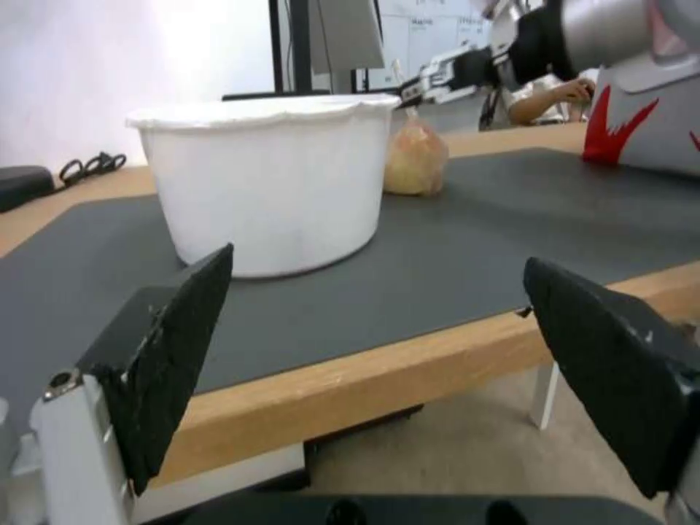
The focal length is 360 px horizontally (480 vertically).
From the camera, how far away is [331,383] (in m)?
0.198

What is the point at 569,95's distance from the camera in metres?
1.725

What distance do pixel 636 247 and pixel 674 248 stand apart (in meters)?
0.033

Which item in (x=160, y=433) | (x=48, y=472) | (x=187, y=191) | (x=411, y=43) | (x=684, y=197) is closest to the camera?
(x=48, y=472)

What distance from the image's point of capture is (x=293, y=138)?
0.774ft

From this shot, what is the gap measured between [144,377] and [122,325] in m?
0.014

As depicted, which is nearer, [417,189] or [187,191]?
[187,191]

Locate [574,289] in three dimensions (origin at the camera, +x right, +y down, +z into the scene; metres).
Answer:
(0.062, 0.005, 0.097)

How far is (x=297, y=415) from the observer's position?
0.197 metres

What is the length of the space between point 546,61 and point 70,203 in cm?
61.3

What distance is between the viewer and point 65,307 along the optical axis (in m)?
0.253

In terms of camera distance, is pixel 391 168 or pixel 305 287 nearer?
pixel 305 287

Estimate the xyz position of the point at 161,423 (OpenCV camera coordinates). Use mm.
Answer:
(-46, 29, 85)

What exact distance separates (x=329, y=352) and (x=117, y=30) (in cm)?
72.1

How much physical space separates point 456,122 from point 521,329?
330.3cm

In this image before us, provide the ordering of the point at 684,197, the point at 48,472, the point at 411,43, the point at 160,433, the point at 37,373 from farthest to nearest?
the point at 411,43 > the point at 684,197 > the point at 37,373 > the point at 160,433 > the point at 48,472

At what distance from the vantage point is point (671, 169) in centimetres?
46.0

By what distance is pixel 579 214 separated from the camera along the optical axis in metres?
0.387

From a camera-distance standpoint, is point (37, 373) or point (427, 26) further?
point (427, 26)

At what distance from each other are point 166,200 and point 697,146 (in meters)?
0.588

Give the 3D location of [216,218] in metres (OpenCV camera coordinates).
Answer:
(-0.097, -0.025, 0.253)

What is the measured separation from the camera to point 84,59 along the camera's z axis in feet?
2.134

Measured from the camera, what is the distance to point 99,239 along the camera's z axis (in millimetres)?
359
